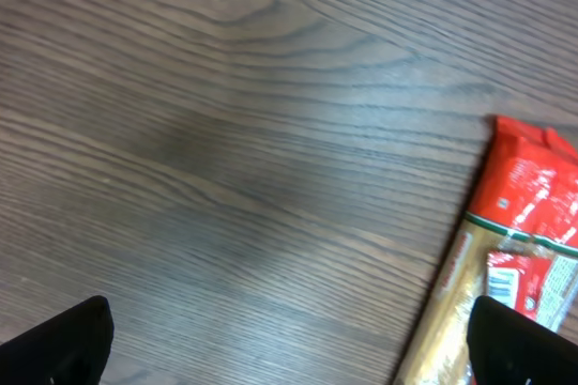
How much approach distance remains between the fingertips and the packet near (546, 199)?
11.3 centimeters in the pointing direction.
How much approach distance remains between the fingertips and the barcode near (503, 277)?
9.5 centimeters in the pointing direction.
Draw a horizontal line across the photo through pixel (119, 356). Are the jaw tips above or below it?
In the photo, the jaw tips are above pixel (119, 356).
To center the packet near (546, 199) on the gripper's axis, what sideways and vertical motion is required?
Go 15.6 centimeters right and 2.1 centimeters down.
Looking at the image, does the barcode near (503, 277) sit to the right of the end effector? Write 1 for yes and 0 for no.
1
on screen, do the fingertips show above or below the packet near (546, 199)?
The fingertips appear below the packet near (546, 199) in the photo.
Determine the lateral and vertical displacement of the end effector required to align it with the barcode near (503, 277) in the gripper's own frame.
Shift 13.3 centimeters right and 6.6 centimeters down.
